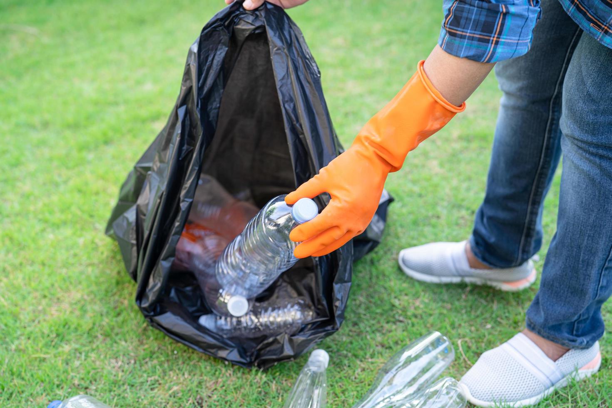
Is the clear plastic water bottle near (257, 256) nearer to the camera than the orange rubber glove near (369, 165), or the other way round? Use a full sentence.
Of the orange rubber glove near (369, 165) and the clear plastic water bottle near (257, 256), the camera is closer to the orange rubber glove.
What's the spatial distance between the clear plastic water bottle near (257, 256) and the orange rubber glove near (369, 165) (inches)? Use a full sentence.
The clear plastic water bottle near (257, 256) and the orange rubber glove near (369, 165) sit about 10.6 inches from each other.
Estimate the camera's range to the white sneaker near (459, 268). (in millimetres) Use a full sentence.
The distance between the lens and the white sneaker near (459, 268) is 1149 millimetres.
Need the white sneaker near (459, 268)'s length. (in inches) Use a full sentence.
Measured along its longest side, the white sneaker near (459, 268) is about 8.5 inches.
